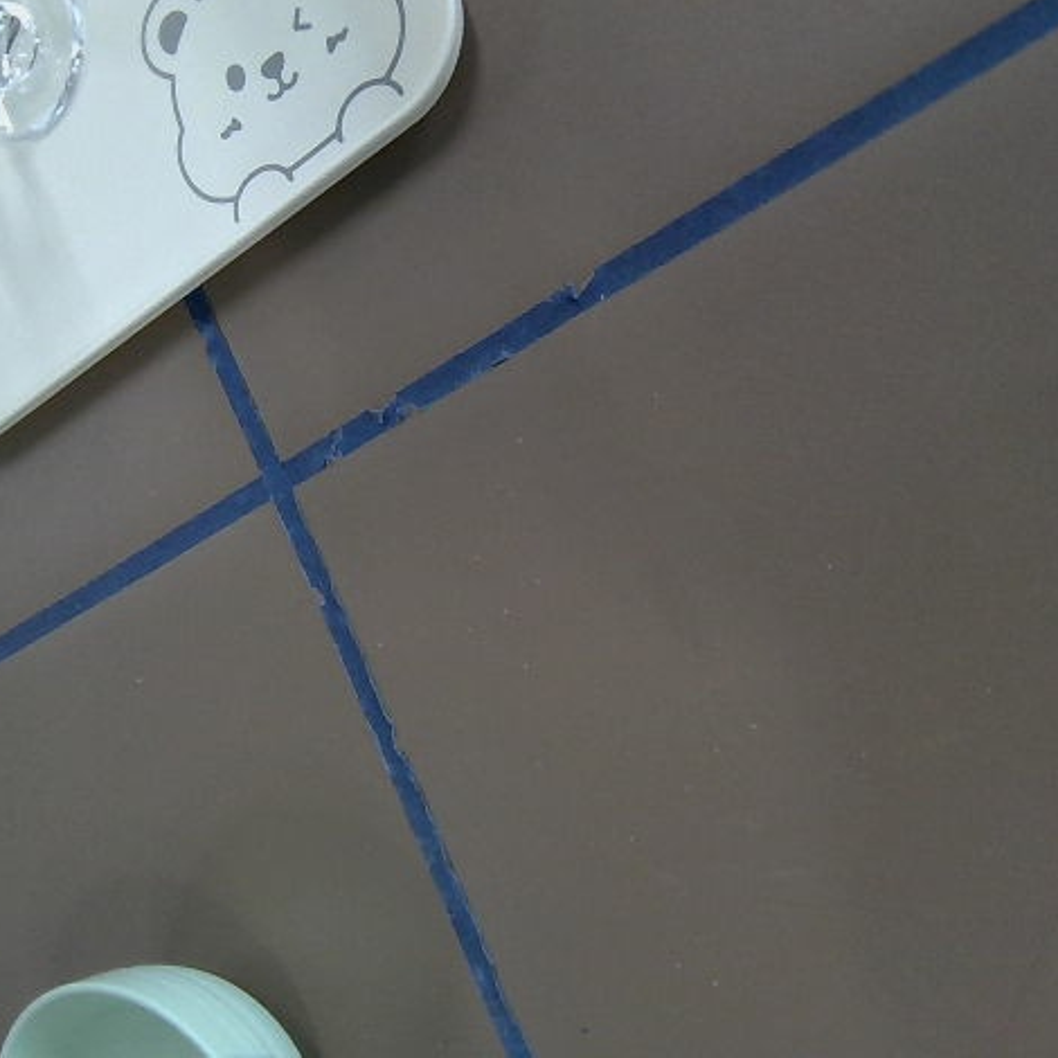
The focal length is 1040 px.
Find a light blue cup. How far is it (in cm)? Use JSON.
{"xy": [172, 1018], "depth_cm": 34.5}
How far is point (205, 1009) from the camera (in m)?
0.356
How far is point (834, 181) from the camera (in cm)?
28.7
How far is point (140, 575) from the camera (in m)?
0.409
